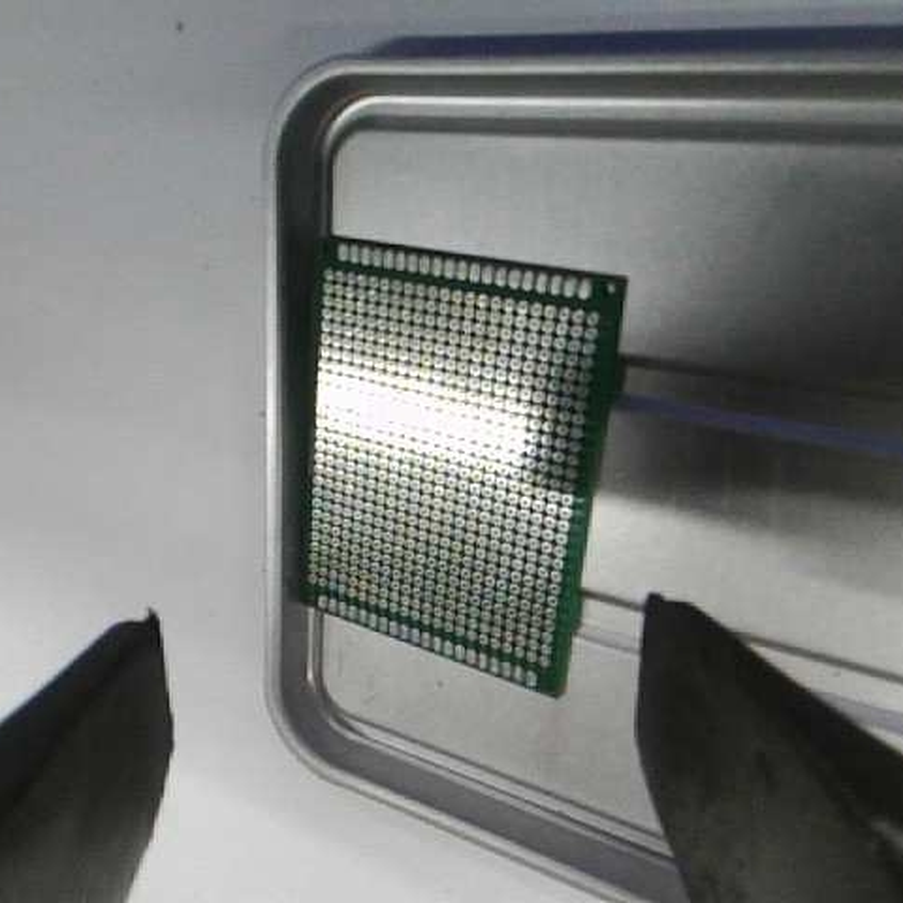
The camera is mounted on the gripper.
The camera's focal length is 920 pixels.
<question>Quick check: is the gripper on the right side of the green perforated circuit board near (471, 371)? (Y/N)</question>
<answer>N</answer>
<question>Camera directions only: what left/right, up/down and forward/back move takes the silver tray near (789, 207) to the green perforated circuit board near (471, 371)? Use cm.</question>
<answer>left 4.4 / down 2.2 / forward 3.2</answer>
